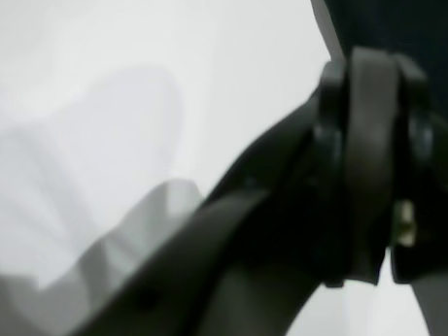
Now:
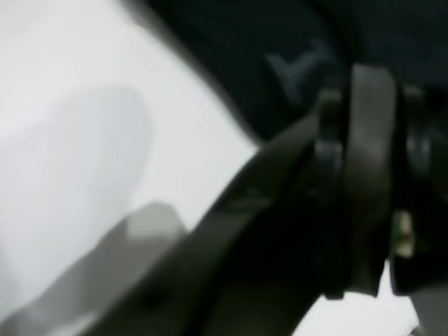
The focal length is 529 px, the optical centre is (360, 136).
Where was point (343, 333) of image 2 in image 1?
out of view
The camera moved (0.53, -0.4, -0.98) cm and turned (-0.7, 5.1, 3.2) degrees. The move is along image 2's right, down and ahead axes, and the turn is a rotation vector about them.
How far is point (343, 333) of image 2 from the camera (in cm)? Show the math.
Same point in image 1: out of view, so can't triangulate
Estimated depth ~ 29.4 cm
